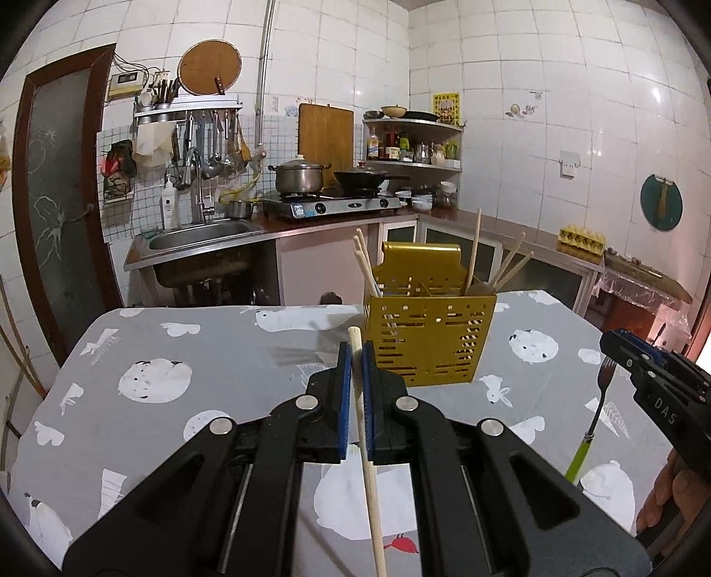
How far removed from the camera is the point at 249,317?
0.448m

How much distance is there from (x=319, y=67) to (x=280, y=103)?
41.1 centimetres

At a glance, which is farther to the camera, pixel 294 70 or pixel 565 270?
pixel 294 70

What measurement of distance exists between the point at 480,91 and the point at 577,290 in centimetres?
153.9

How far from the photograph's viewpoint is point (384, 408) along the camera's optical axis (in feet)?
0.260

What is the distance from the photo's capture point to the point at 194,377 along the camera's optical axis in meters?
0.307

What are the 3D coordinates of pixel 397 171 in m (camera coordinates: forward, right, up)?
(2.005, 0.330, 0.873)

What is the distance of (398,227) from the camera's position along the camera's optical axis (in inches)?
59.78

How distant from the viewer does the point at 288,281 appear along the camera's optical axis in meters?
1.190

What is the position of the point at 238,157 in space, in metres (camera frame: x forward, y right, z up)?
(1.269, -0.628, 0.671)

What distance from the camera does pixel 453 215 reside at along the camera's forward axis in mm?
1679

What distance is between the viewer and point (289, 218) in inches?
50.45

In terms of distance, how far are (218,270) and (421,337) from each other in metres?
0.953

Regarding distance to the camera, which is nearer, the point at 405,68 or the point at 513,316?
the point at 513,316

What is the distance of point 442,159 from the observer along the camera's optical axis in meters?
1.765

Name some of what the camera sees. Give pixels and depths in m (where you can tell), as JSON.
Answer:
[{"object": "gold perforated utensil holder", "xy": [429, 337], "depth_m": 0.302}, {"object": "egg carton", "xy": [582, 238], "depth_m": 1.086}, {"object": "steel sink", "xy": [200, 235]}, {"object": "wok", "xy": [360, 179], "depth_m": 1.465}, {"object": "single pale chopstick", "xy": [371, 484]}]

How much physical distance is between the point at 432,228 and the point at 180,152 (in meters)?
1.460

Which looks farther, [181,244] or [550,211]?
[550,211]
